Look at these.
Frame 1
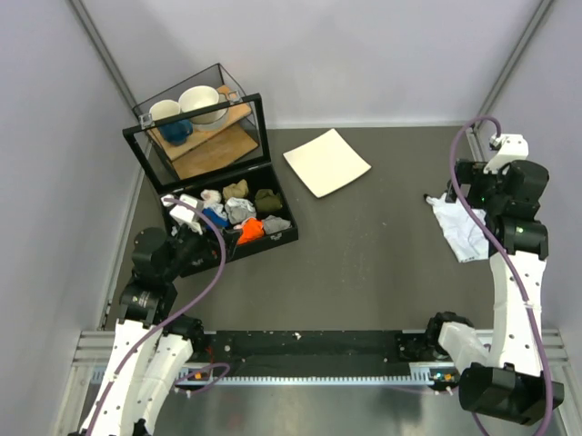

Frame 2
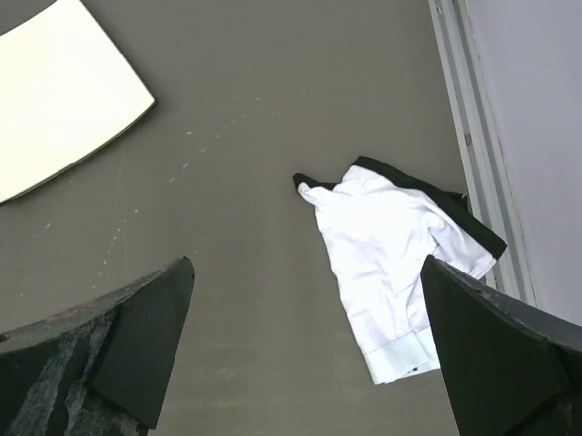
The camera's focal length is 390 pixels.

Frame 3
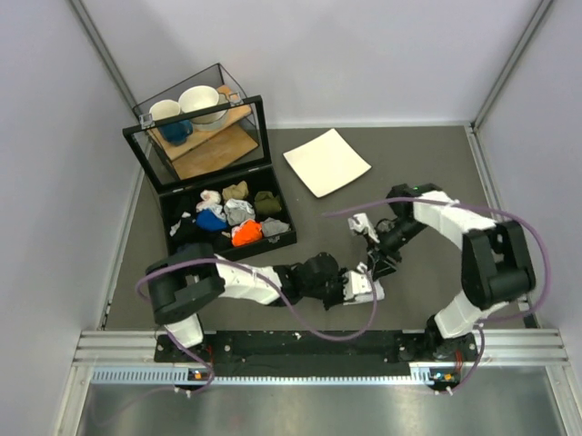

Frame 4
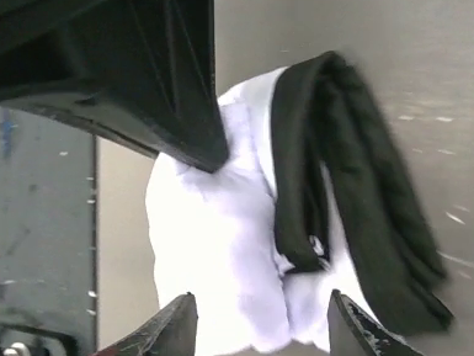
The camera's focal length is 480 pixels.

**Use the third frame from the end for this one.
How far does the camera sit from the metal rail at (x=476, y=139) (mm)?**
465 millimeters

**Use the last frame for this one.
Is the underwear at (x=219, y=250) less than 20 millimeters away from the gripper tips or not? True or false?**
False

